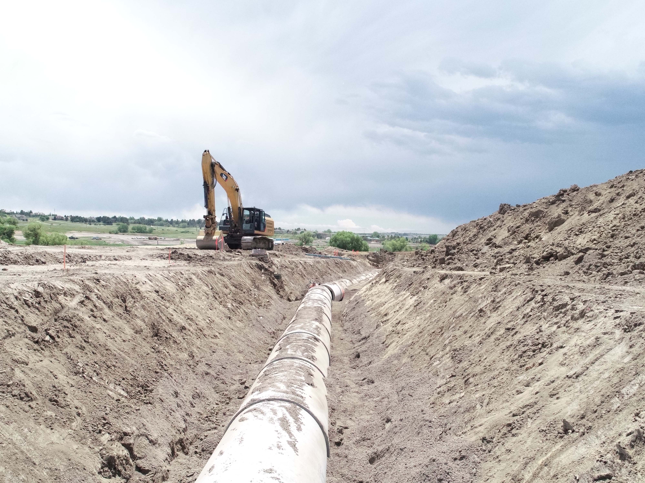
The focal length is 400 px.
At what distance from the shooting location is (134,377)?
7145 millimetres

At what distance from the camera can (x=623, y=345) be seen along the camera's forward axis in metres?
4.94

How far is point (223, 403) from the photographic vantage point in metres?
8.39

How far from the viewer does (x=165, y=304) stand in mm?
10482

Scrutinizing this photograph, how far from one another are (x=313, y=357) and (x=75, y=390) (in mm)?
4454

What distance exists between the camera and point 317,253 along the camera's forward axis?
45435 mm

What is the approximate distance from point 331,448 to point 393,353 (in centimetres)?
437

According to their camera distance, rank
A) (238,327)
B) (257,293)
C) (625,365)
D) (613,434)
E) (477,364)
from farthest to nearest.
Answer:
1. (257,293)
2. (238,327)
3. (477,364)
4. (625,365)
5. (613,434)

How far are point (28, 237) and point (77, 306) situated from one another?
39.4m

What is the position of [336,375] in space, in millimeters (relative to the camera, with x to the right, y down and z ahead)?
(341, 3257, 9766)

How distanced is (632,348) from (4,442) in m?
7.31

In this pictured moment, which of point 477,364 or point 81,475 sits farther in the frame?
point 477,364

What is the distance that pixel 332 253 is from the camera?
162ft

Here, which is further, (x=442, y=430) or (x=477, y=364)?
(x=477, y=364)

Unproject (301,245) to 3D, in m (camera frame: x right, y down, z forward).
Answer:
(-3.25, 0.66, 61.32)

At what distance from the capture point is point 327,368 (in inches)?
366

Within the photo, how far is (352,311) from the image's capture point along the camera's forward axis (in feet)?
60.3

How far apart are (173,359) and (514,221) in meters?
13.8

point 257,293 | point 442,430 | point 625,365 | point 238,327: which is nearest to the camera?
point 625,365

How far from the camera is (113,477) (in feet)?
17.2

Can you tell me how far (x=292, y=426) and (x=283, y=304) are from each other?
49.2 feet

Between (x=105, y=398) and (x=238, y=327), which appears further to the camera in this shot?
(x=238, y=327)

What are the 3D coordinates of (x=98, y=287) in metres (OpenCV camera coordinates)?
(-4.83, 1.00, 8.56)
